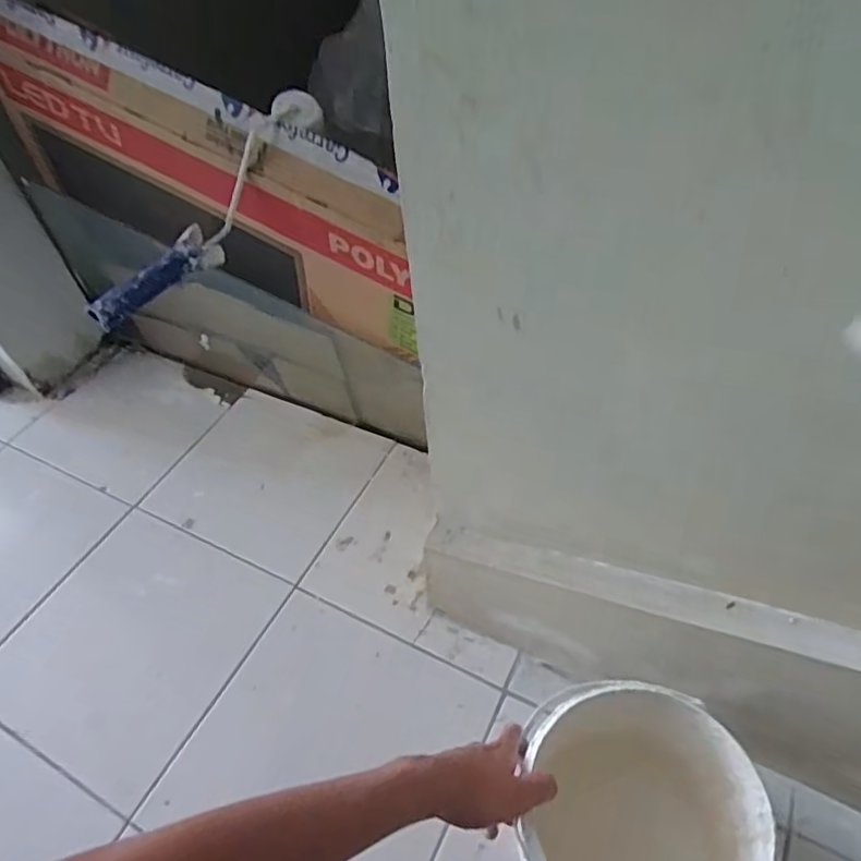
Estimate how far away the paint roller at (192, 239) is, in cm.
69.9
